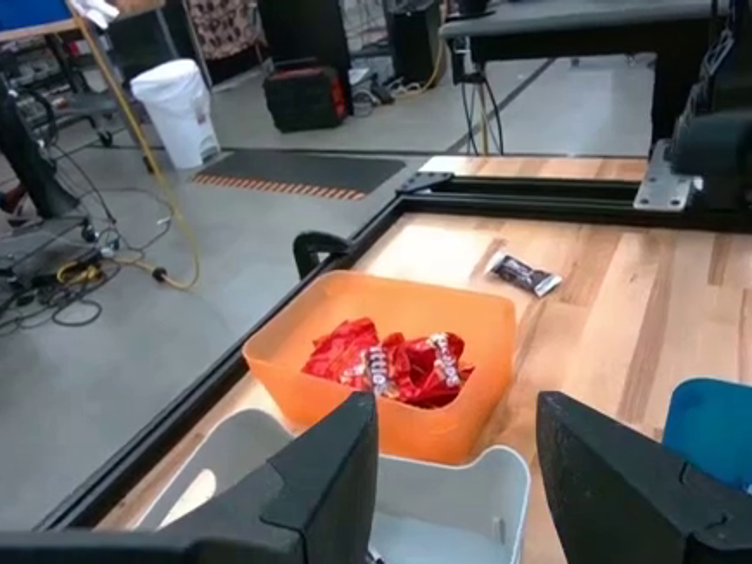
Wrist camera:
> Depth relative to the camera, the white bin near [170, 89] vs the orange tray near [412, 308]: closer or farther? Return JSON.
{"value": "farther"}
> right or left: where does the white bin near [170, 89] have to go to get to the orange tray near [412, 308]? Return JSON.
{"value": "right"}
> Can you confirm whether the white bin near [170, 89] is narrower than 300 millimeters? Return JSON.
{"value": false}
